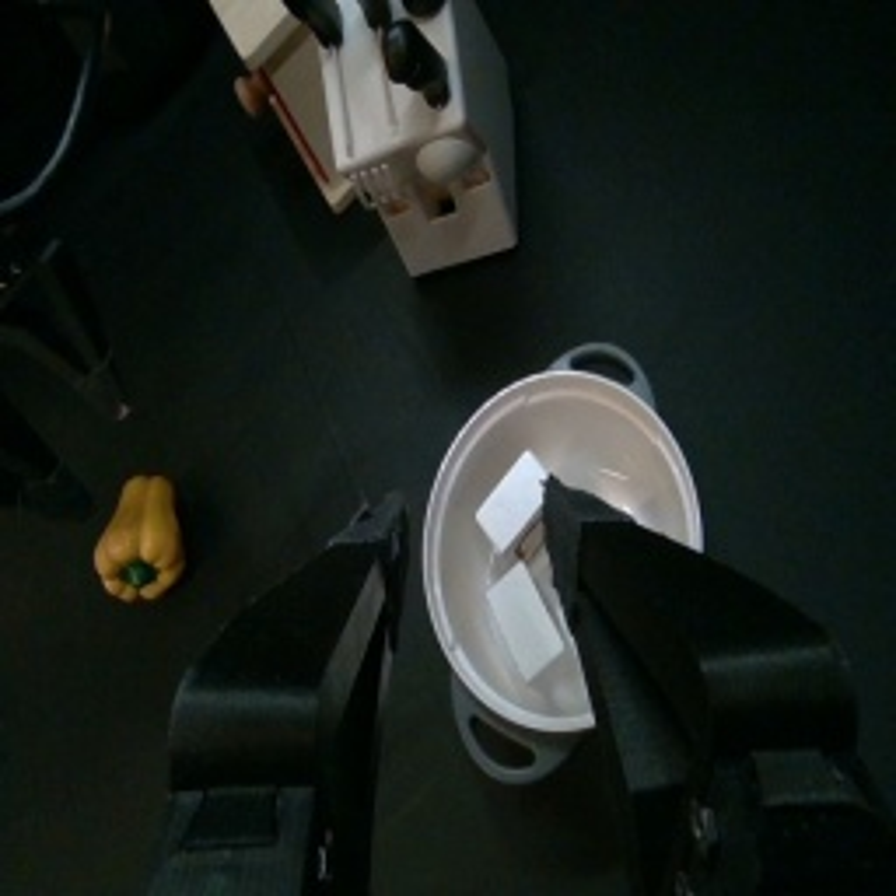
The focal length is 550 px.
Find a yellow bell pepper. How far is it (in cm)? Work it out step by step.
Position in the image: (141, 547)
Endpoints: (99, 539), (180, 539)
Size in the image = 180 - 99 = 81 px
Actual size ~ 5.1 cm
Depth = focal length * actual size / size in the image = 550 * 5.1 / 81 = 34.6 cm
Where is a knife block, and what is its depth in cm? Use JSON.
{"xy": [439, 183], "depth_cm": 28.3}
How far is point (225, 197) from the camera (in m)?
0.478
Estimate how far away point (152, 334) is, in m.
0.454
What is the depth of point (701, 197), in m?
0.313
